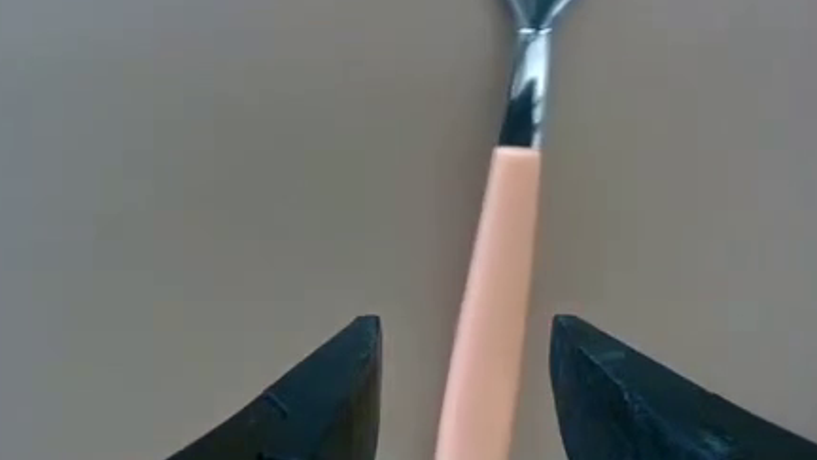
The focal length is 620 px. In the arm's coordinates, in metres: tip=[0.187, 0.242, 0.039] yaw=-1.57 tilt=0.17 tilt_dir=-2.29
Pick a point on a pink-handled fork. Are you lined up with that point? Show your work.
Pink-handled fork: at (494, 267)
Spot straight below the gripper: (447, 245)
Gap right in the image ≈ 0.009 m
Gap up in the image ≈ 0.000 m
Image right, in the arm's axes = (cos(yaw), sin(yaw)) = (cos(-1.57), sin(-1.57)) = (0.001, -1.000)
Image up, in the arm's axes = (-sin(yaw), cos(yaw)) = (1.000, 0.001)
Move = gap right × image right + gap up × image up = 0.009 × (0.001, -1.000) + 0.000 × (1.000, 0.001) = (0.000, -0.009) m
Goal = tip + move = (0.187, 0.242) + (0.000, -0.009) = (0.187, 0.233) m
Length of the move = √(0.000² + (-0.009)²) = 0.009 m
Lined up (within 0.02 m)? 0.009 < 0.02, so yes
